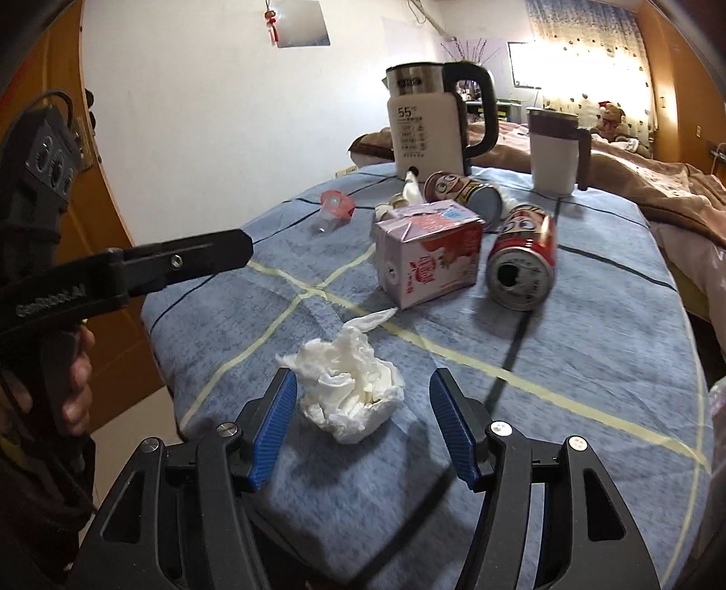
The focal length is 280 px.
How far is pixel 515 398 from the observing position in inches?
4.81

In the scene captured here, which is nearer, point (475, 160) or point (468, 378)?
point (468, 378)

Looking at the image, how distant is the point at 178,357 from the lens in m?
0.20

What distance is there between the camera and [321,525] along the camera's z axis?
0.09 metres

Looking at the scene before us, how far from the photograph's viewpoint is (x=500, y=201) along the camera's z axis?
0.25 meters

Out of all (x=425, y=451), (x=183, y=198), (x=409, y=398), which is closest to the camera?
(x=425, y=451)

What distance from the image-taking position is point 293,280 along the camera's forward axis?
0.25 metres

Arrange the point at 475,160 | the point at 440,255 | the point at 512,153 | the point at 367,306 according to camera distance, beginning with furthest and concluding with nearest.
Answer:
the point at 475,160 > the point at 512,153 > the point at 367,306 > the point at 440,255

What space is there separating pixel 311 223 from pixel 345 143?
1509 millimetres

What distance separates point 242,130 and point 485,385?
4.774 ft

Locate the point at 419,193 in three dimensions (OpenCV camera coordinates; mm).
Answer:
(64, -124, 286)

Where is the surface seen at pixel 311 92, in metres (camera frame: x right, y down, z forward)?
(-0.279, -1.214, 1.233)

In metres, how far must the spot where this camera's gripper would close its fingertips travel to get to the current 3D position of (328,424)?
0.03

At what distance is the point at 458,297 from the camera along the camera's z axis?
191 mm

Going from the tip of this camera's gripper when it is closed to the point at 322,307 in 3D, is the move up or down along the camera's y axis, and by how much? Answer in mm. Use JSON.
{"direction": "up", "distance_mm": 35}

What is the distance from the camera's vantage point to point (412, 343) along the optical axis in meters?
0.17

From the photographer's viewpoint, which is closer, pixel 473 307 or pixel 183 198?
pixel 473 307

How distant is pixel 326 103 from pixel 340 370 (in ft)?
5.70

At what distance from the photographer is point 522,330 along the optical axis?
0.16 m

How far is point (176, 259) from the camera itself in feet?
0.31

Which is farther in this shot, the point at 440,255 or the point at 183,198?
the point at 183,198

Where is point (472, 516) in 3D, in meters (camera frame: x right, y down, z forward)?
(0.046, 0.087, 0.084)

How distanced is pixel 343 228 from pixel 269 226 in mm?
128

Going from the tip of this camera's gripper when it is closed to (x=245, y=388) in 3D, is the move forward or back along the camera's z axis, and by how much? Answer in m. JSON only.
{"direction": "forward", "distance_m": 0.032}

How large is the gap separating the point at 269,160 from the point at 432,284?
1406mm

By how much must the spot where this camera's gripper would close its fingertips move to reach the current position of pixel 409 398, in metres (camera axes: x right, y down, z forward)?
(0.024, 0.012, 0.009)

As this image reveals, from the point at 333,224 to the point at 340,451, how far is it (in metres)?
0.28
